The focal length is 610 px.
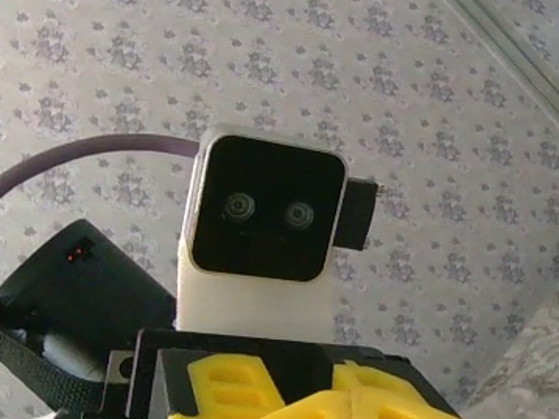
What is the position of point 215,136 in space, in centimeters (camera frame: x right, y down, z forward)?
(-1.8, -2.1, 17.6)

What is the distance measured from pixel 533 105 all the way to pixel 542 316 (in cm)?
32.9

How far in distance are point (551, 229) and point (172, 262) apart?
55.2 centimetres

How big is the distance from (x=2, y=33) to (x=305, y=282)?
2.345ft

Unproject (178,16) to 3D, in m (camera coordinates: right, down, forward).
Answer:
(-0.131, -0.253, 0.806)

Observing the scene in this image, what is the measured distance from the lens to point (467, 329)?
33.18 inches

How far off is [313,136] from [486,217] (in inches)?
11.01

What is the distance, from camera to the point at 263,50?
82.3 cm

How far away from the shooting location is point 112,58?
788 millimetres

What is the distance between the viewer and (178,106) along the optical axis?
79.7 centimetres

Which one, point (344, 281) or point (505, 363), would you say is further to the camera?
point (344, 281)

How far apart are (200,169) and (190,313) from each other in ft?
0.142

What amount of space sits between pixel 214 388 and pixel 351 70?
0.751 meters

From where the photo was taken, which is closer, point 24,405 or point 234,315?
point 234,315

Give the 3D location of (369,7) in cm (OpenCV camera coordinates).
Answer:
(12.9, -29.0, 85.4)

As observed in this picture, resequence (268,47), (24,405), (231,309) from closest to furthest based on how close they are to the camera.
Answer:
(231,309) → (24,405) → (268,47)

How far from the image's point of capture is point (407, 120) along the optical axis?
2.792 ft

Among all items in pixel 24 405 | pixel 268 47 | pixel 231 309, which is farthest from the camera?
pixel 268 47

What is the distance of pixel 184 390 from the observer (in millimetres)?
134

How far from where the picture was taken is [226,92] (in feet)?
2.656

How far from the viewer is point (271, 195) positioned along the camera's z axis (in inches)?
7.13

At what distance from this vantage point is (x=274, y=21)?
0.829 metres
